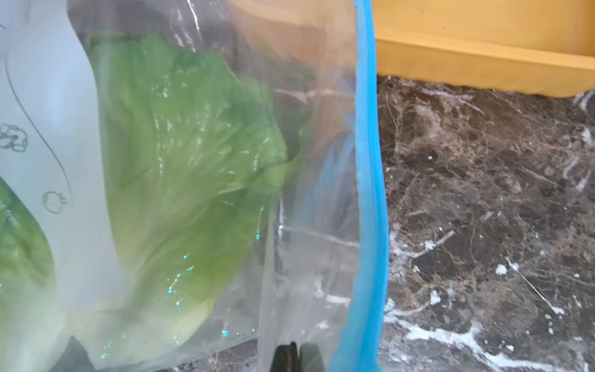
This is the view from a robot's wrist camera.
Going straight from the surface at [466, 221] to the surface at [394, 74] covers 0.133 metres.
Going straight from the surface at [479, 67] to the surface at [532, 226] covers 0.140 metres.
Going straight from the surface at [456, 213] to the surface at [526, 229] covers 0.063 metres.
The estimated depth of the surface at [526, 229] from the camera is 0.254 metres.
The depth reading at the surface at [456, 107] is 0.268 metres.
